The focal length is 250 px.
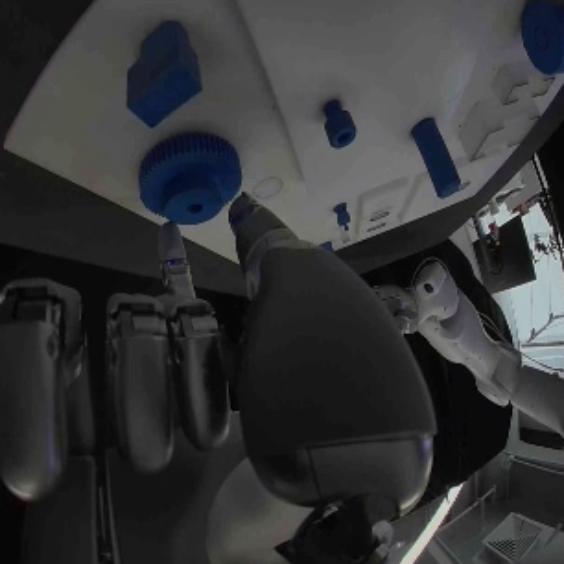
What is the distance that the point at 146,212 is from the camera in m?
0.16

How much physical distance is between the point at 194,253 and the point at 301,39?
0.22m

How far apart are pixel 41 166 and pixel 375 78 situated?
0.576 ft

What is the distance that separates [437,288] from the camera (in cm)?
41.4

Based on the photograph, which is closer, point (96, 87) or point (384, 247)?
point (96, 87)

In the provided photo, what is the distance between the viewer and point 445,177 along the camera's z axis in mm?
123

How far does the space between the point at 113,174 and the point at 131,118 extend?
0.126 ft

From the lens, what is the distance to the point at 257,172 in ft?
0.51

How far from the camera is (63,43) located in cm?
4.7

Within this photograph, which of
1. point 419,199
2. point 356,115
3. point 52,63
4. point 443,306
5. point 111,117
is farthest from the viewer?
point 443,306

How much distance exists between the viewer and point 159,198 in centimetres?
12.1

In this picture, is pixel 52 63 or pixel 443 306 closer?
pixel 52 63

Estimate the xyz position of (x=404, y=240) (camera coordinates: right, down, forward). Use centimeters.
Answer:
(27.9, -7.1, 52.8)

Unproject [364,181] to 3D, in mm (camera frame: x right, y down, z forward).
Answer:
(76, -71, 213)

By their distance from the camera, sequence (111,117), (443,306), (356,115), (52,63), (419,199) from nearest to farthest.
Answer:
(52,63) < (111,117) < (356,115) < (419,199) < (443,306)

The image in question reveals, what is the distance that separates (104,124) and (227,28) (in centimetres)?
6.4

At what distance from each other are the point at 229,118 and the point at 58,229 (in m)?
0.15

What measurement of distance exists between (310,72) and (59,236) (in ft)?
0.66

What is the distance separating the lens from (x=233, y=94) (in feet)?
0.32

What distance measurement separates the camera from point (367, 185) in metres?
0.22

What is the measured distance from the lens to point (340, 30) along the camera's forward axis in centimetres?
6.9

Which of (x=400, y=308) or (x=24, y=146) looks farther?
(x=400, y=308)

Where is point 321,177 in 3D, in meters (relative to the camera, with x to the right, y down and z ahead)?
(0.028, -0.056, 0.162)
